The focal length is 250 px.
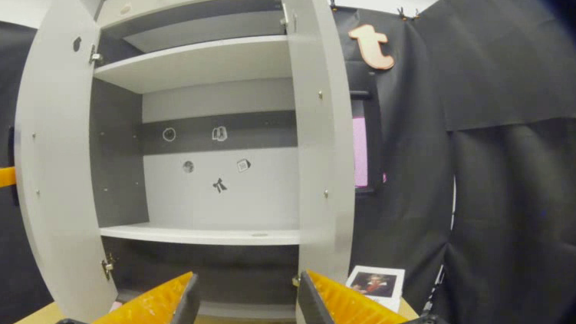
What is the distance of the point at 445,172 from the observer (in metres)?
0.967

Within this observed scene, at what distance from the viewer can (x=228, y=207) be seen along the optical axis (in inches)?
29.09

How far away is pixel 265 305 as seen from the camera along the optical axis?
0.494m

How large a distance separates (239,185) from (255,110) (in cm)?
26.5

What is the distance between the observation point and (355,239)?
965 millimetres

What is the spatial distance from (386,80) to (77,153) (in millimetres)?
1128

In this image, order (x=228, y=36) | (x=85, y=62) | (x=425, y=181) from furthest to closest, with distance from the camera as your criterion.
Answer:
1. (x=425, y=181)
2. (x=228, y=36)
3. (x=85, y=62)

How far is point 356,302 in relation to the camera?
10.1 cm

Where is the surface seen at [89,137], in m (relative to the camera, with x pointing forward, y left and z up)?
(0.433, 0.453, 0.078)

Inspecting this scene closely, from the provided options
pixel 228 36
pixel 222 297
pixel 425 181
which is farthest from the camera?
pixel 425 181

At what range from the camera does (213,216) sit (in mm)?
736

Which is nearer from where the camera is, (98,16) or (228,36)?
(98,16)

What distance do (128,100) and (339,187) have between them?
27.78 inches

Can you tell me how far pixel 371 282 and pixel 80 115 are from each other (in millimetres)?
904

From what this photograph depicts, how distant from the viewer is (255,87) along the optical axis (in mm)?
717

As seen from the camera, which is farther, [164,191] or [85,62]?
[164,191]

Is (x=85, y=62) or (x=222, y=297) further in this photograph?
(x=222, y=297)

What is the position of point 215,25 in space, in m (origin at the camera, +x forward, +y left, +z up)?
(0.560, 0.177, 0.431)

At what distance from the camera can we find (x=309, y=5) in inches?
7.90

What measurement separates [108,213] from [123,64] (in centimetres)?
42.0

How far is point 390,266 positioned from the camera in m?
0.983

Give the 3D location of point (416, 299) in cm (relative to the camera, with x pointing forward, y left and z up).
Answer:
(101.6, -75.2, -81.0)

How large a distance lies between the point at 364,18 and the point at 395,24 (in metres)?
0.173
